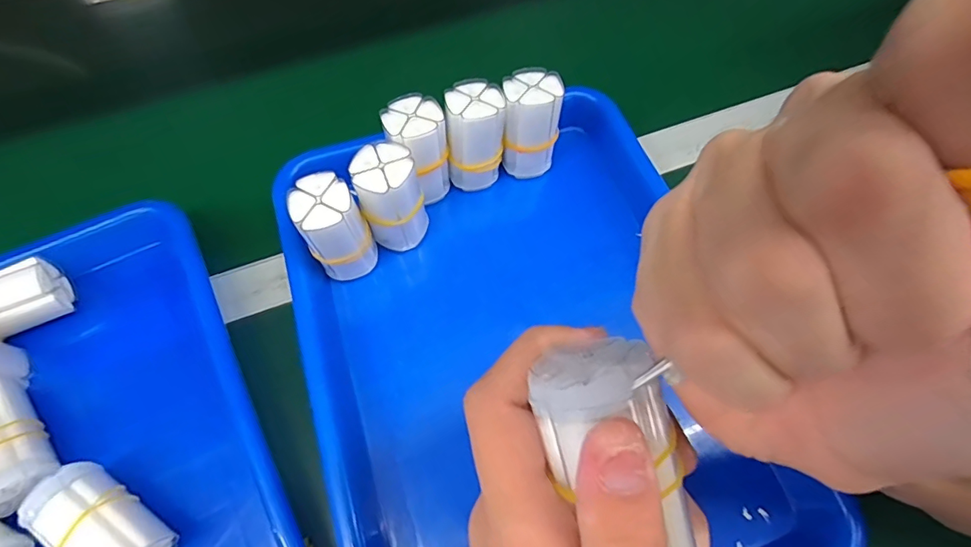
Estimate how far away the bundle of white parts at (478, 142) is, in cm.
32.7
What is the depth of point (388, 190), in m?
0.283
